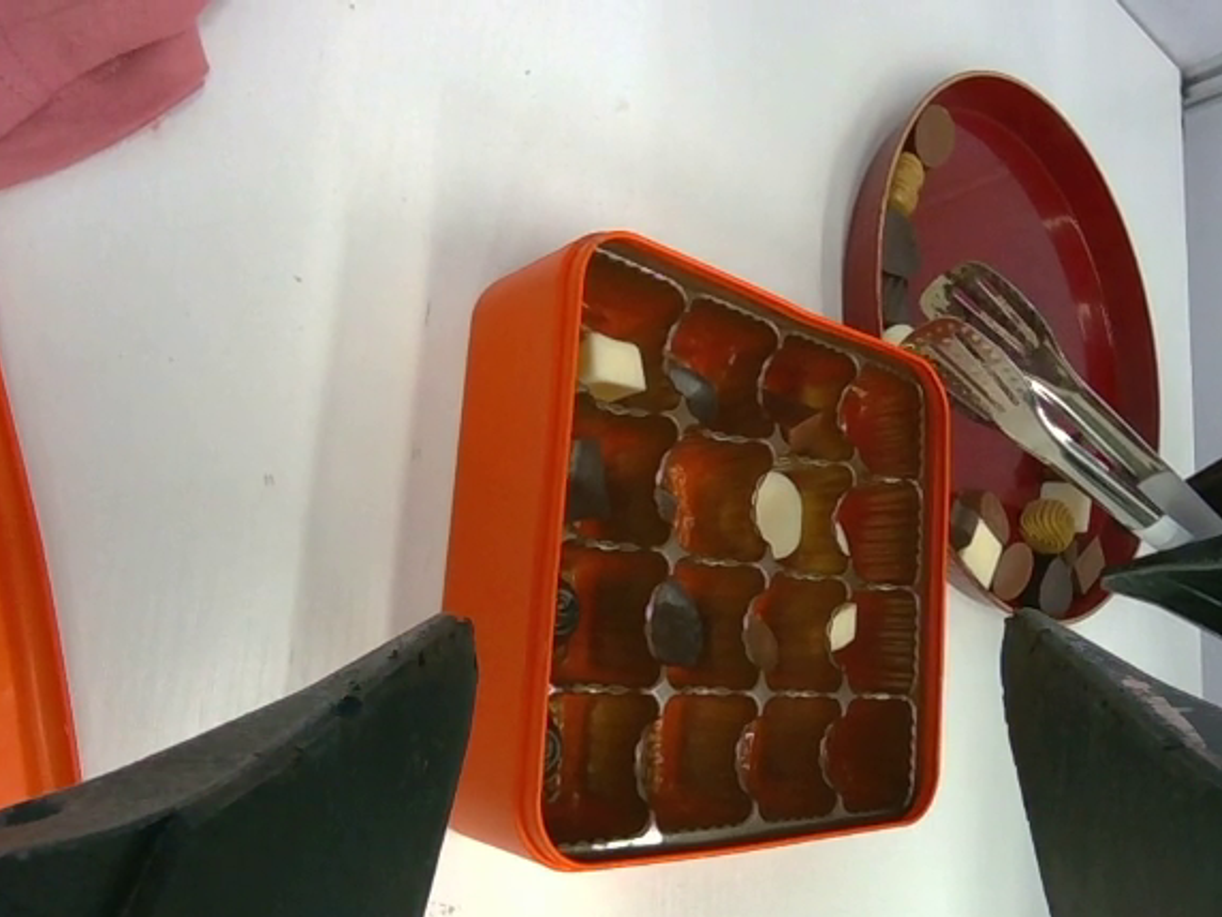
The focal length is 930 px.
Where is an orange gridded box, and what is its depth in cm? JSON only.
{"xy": [710, 496], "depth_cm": 33.3}
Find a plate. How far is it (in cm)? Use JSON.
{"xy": [1013, 208], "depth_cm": 54.6}
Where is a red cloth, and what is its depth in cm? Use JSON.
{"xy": [24, 80], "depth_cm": 21.1}
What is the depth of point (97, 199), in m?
0.23
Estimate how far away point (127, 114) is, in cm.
22.9
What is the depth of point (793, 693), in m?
0.33
